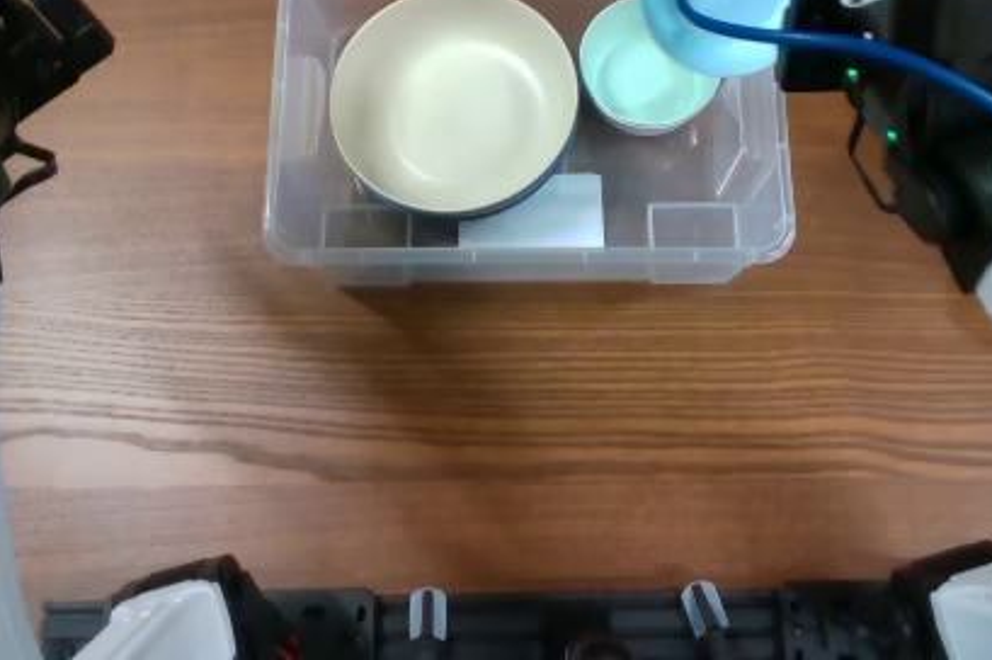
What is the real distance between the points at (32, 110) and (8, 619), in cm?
30.2
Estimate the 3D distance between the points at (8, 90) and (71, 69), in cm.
4.5
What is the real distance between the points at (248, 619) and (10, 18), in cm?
39.0
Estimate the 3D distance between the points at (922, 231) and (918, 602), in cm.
30.8
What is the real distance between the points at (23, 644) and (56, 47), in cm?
32.3
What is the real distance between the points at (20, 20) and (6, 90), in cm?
4.8
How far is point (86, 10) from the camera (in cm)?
61.8
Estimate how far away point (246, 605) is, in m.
0.70
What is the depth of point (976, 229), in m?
0.49
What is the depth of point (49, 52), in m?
0.60
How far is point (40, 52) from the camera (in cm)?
60.2
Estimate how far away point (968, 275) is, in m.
0.51
